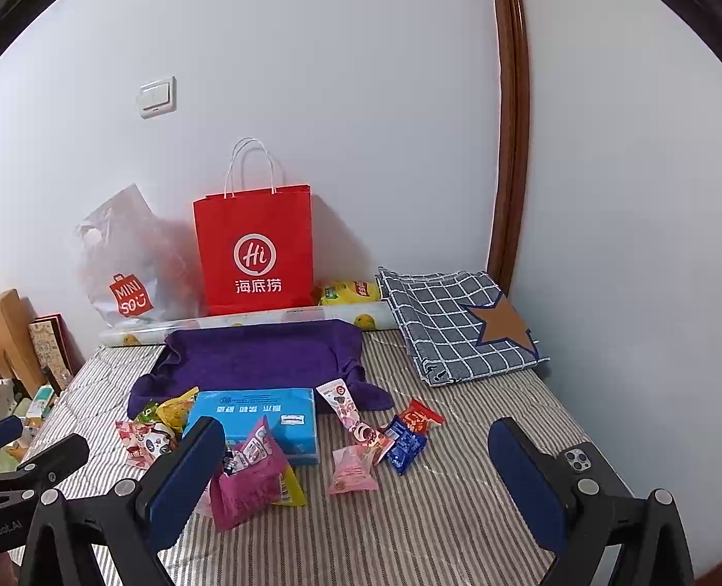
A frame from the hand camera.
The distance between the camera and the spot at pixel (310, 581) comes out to 19.3 centimeters.
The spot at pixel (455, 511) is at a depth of 26.6 centimeters.
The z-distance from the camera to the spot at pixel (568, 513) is 5.0 centimeters.
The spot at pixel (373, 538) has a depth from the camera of 24.1 centimeters.
